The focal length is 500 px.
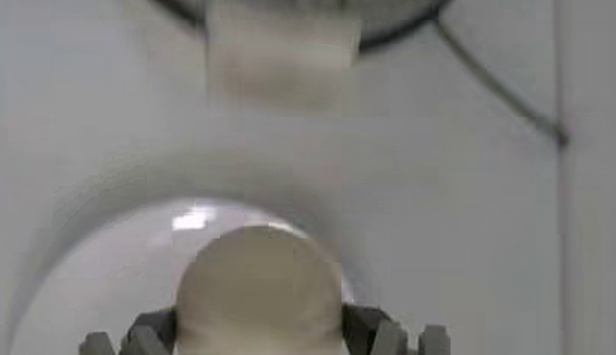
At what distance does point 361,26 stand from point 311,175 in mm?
209

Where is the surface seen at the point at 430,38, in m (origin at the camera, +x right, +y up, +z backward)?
(0.122, 0.140, -0.536)

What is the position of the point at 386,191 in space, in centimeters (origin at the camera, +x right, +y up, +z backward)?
(7.4, -1.5, -50.1)

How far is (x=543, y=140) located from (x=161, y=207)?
1.308 ft

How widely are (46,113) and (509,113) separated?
1.495 ft

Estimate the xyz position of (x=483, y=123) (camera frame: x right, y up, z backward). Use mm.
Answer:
(176, 54, -539)

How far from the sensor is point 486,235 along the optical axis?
0.524 m

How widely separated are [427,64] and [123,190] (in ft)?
1.066

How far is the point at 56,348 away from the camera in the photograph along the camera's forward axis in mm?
389

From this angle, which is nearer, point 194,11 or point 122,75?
point 194,11

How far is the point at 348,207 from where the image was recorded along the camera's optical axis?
1.604 feet

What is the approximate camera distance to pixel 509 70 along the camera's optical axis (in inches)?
21.84

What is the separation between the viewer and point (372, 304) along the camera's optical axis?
1.582ft

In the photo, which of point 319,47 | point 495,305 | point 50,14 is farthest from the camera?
point 495,305

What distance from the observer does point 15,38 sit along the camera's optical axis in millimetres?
428

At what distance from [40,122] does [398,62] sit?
0.347 m

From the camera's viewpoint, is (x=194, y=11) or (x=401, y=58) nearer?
(x=194, y=11)

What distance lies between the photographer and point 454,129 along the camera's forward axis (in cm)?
52.9

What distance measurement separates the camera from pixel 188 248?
1.410 ft

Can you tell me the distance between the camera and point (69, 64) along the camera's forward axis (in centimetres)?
43.7

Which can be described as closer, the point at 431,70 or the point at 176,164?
the point at 176,164

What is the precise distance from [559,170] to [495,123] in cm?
8.5

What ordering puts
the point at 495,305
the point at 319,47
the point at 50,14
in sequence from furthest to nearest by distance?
the point at 495,305 → the point at 50,14 → the point at 319,47
